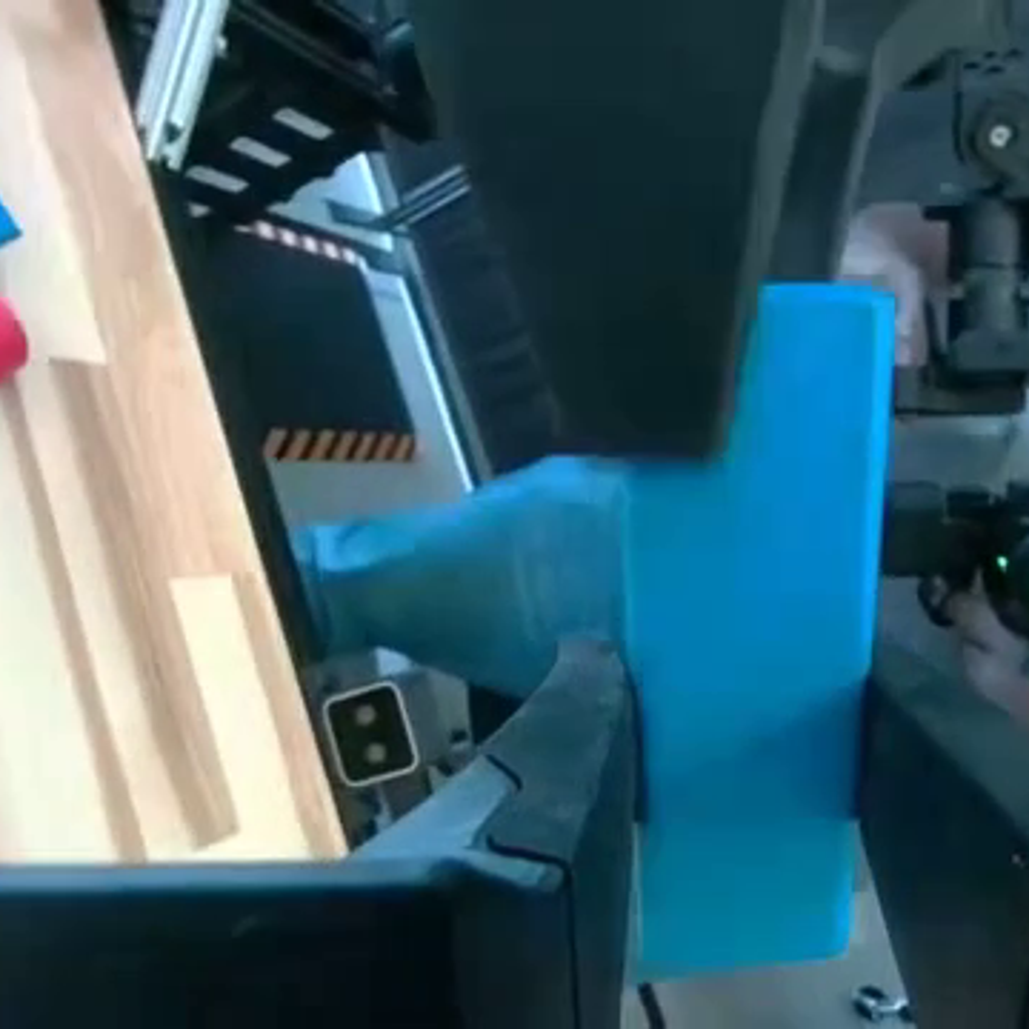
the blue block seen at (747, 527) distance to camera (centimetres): 8.5
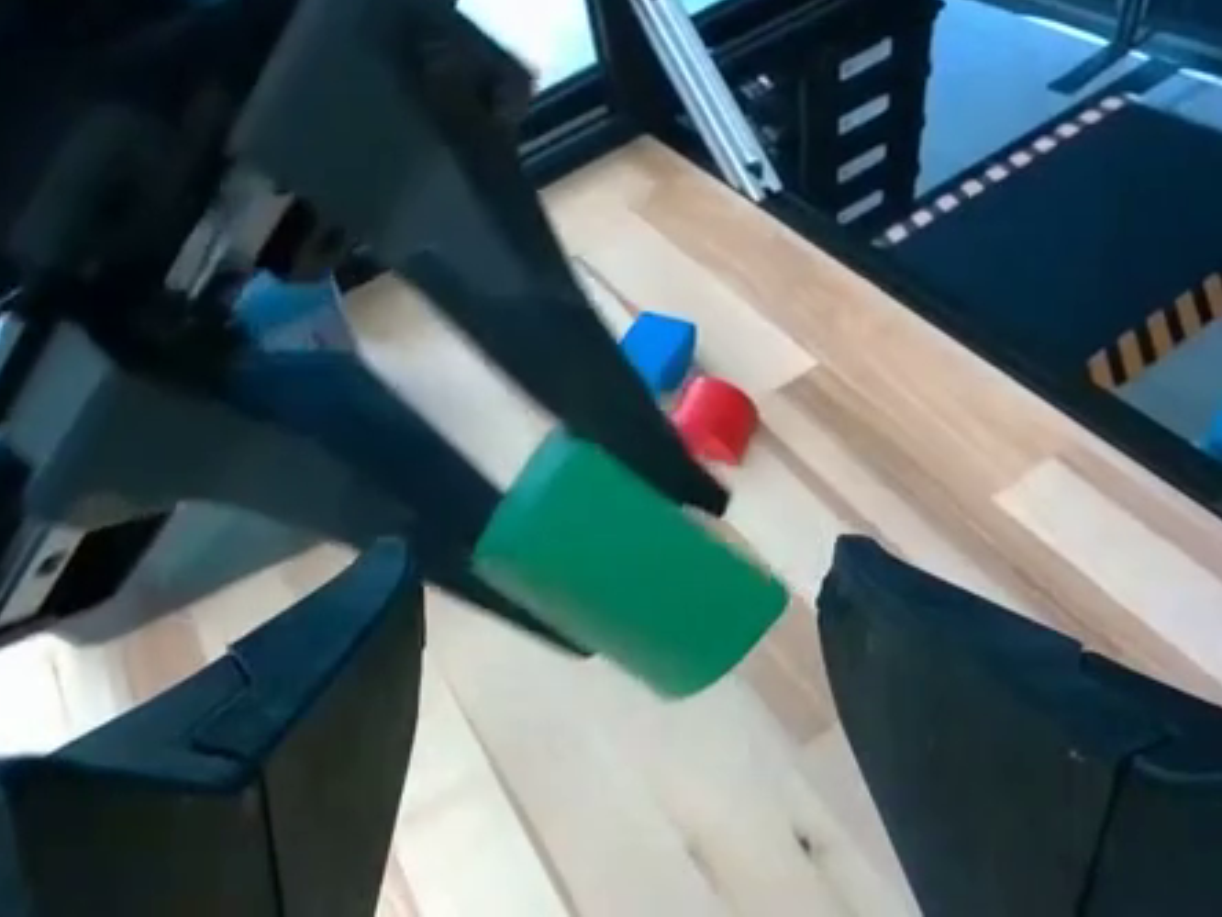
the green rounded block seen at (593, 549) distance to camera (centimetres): 10.7
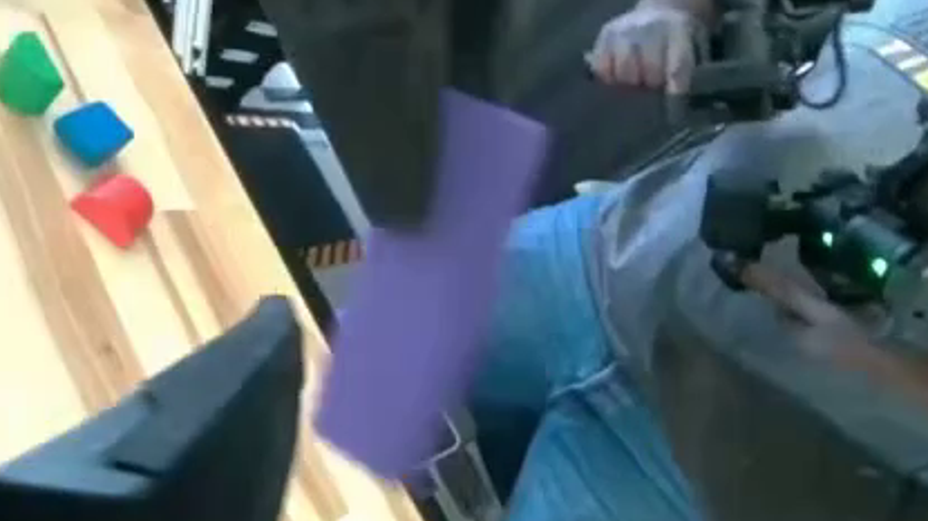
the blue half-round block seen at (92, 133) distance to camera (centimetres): 41.2
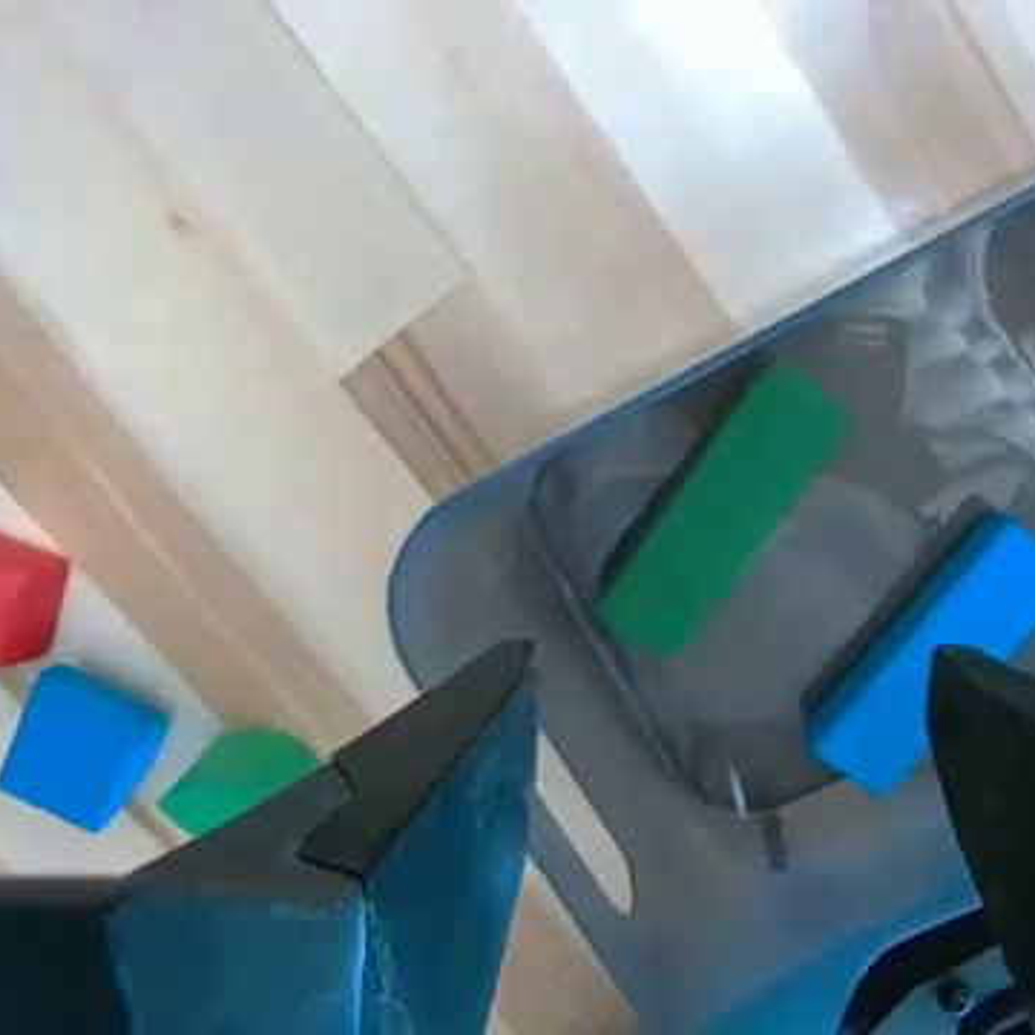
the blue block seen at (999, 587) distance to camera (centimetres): 22.2
